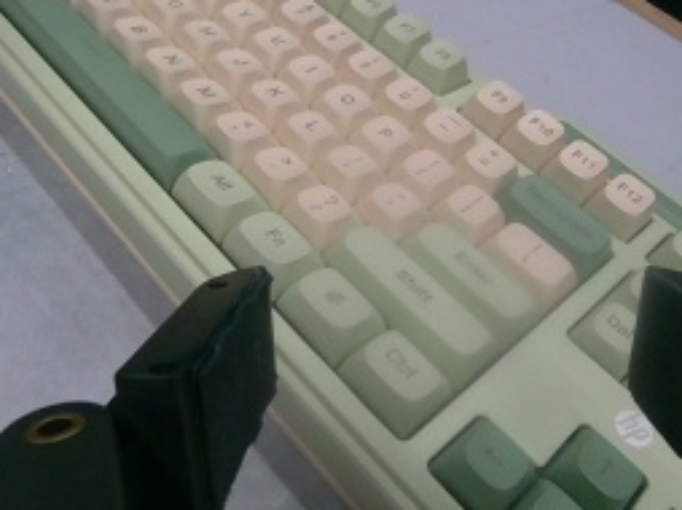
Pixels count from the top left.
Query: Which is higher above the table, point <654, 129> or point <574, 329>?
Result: Point <574, 329>.
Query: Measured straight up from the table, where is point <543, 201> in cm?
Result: 3.5 centimeters.
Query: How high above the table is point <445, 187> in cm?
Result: 3.0 centimeters.
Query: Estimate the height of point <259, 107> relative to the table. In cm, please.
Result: 2.8 centimeters.
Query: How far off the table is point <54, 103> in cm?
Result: 1.9 centimeters.
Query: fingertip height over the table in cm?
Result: 5.6 centimeters.
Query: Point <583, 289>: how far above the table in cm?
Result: 2.7 centimeters.
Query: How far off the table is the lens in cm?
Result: 14.1 centimeters.
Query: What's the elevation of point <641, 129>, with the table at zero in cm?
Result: 0.0 centimeters.
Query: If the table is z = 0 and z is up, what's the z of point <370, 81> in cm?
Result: 3.3 centimeters.
